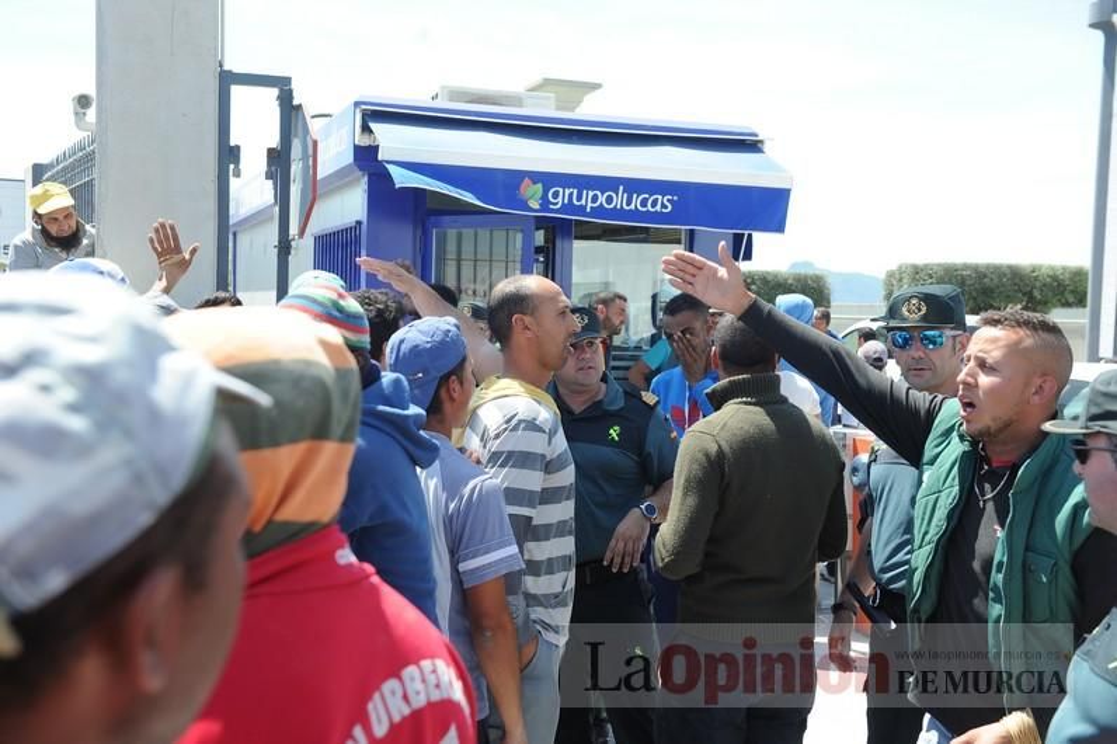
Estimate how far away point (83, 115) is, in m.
6.496
